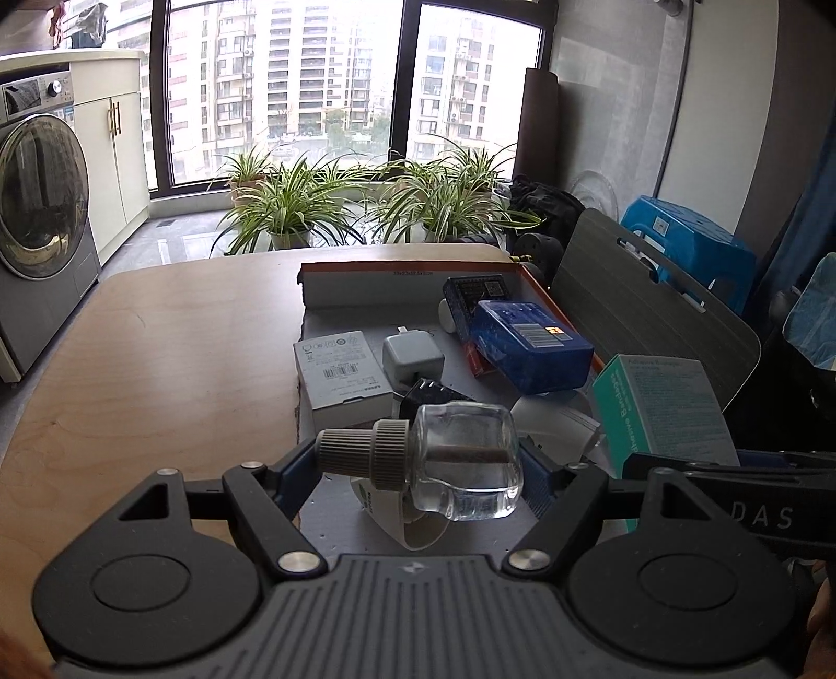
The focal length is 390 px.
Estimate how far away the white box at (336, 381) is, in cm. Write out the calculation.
Physical size: about 6.0 cm
Endpoints: (300, 385), (385, 376)
Size in the image = sqrt((385 - 300)^2 + (385 - 376)^2) = 85 px
Distance = focal length * physical size / size in the image = 390 * 6.0 / 85 = 27.5 cm
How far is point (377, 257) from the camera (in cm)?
48.5
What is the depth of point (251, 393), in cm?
28.7
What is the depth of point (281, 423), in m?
0.27
